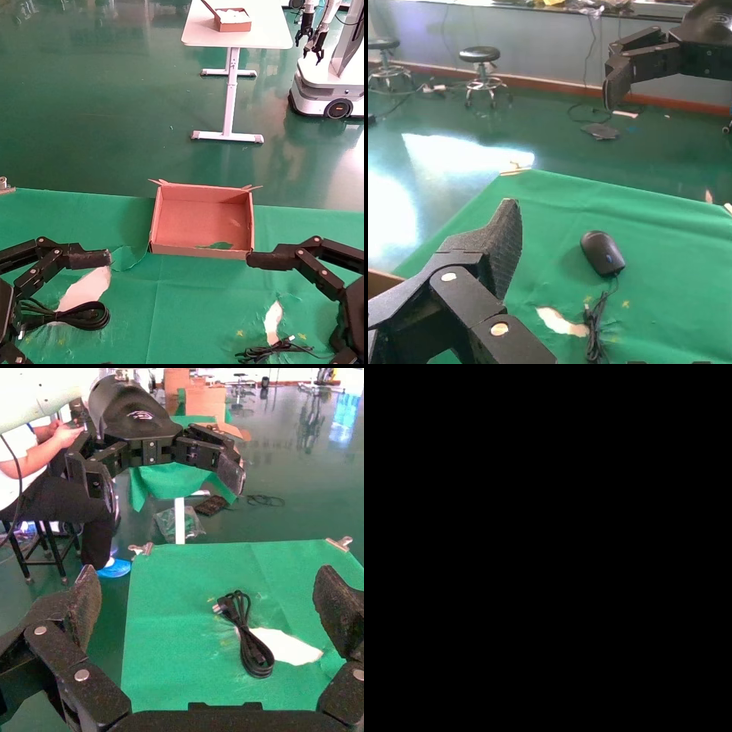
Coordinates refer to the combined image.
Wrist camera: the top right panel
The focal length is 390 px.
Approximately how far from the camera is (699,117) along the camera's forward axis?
3.102 m

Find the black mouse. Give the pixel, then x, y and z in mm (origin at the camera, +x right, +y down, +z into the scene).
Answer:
(603, 251), at (94, 122, 667)

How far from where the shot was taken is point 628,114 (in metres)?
3.197

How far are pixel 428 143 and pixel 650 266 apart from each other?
2549 millimetres

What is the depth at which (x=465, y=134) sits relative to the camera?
3.050 m

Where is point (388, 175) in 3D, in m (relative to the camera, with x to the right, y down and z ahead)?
(-0.971, -0.039, 2.626)

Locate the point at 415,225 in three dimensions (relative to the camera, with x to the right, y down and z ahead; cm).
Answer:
(-68.3, 22.9, 218.9)

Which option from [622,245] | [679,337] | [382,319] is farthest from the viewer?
[622,245]

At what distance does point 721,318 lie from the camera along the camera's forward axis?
1.857 ft

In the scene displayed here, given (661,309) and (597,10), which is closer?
(661,309)

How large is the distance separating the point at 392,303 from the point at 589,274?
58.3cm

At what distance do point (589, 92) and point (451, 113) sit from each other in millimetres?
1194

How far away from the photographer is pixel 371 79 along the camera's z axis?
413.5 centimetres

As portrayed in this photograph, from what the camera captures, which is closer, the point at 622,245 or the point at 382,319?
the point at 382,319

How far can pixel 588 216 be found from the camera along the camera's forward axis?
79.5 cm

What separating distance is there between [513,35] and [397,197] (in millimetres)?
1939

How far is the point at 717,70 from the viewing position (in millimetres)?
310

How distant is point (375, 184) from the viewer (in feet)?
8.341
